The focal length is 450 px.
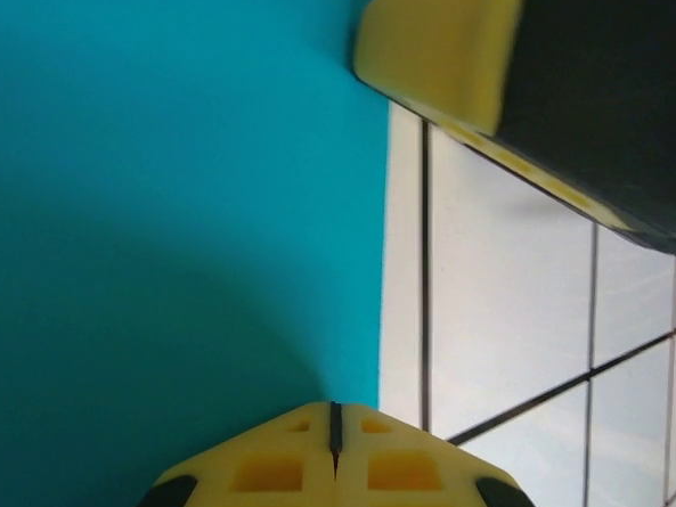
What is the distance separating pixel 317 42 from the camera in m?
0.09

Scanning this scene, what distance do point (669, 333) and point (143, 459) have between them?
10.54 inches

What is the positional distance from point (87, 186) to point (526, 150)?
0.07 meters

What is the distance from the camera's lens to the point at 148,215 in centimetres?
7.3

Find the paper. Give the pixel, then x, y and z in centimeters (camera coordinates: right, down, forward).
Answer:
(171,238), at (-2.8, -0.2, 7.6)

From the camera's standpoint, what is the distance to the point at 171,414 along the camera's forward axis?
7.7cm

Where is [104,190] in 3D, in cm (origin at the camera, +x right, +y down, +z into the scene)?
(-3.6, -1.0, 6.9)

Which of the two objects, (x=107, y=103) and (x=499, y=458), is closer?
(x=107, y=103)

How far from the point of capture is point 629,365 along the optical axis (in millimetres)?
209

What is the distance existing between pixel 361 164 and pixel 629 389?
0.19 meters

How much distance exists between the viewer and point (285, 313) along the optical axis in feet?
0.30

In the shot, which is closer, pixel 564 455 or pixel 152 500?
pixel 152 500

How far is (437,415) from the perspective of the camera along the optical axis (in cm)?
12.5

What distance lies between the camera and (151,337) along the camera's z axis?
74 mm

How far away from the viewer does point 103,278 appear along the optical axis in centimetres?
6.9

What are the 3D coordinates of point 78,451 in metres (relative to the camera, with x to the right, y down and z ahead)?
(-0.041, 0.031, 0.068)

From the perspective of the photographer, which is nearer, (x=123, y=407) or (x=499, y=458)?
(x=123, y=407)
